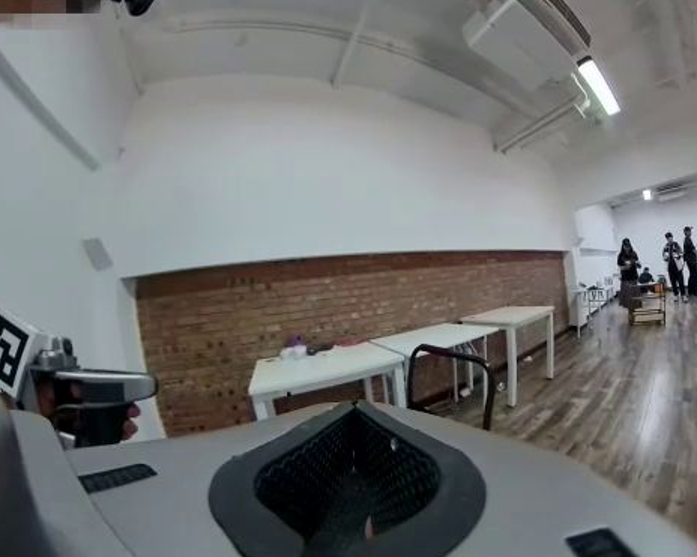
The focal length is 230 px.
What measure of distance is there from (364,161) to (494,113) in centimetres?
201.3

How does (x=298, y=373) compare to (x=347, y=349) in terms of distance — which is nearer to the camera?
(x=298, y=373)

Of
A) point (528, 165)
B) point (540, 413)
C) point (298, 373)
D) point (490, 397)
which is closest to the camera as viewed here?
point (490, 397)

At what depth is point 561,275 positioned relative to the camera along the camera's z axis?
2920 mm

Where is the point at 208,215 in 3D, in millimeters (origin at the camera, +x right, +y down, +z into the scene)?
(-918, -424, 1341)

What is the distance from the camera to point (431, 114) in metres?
2.118

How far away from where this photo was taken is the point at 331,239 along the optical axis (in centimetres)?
159.5

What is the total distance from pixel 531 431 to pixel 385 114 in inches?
113.47

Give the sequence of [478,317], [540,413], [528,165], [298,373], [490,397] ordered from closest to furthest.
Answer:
1. [490,397]
2. [298,373]
3. [540,413]
4. [478,317]
5. [528,165]

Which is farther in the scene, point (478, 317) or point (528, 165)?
point (528, 165)

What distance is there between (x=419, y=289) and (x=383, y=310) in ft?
1.325

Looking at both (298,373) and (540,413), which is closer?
(298,373)

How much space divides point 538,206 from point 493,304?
177.2 centimetres

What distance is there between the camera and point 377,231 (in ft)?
5.645

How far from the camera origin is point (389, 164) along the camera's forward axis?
6.031 feet

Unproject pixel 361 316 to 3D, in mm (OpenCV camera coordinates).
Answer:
(100, 292, 1739)

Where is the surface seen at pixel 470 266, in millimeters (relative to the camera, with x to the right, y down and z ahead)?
(1266, -137, 2183)

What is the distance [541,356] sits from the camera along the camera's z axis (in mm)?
2276

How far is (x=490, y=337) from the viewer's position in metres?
2.177

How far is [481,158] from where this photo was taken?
7.528 ft

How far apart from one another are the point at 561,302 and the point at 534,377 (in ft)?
6.368

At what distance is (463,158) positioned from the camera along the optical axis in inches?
85.73

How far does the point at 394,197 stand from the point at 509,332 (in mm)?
1438
